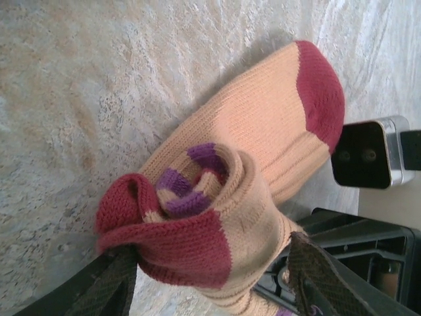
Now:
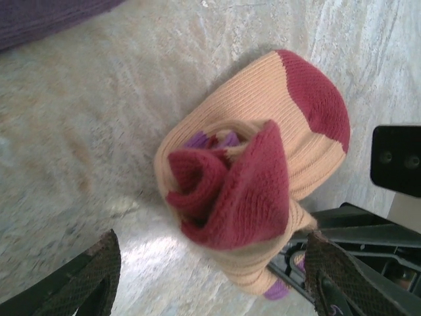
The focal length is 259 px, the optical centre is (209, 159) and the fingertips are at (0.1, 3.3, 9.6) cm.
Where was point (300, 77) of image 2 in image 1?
[311, 73]
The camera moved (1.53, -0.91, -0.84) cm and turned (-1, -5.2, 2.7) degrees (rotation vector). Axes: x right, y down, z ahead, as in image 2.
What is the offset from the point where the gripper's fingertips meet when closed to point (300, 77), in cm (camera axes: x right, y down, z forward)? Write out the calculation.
Match in image 1: (311, 73)
Lens distortion: small
Corrected for the turn = (311, 73) rotated by (1, 5.2, -2.7) degrees = (335, 59)
Shift in x = 335 - 300 = 35 px
Pixels from centre = 335 - 209 = 126 px
Depth = (focal length · move right - pixels from centre · move ahead) / shift = (259 · 1.53 - 126 · (-0.84)) / 35 = (396.27 - (-105.84)) / 35 = 502.11 / 35 = 14.3 cm
Right of the camera = (x - centre x) · depth / focal length = (300 - 209) · 14.3 / 259 = 5.0 cm
Down from the camera = (y - centre y) · depth / focal length = (77 - 159) · 14.3 / 259 = -4.5 cm
From the fingertips = (right, down, depth) - fingertips = (5.0, -4.5, 14.3) - (0.1, 3.3, 9.6) = (4.9, -7.8, 4.7) cm
Would closing now pinch that exact spot? no
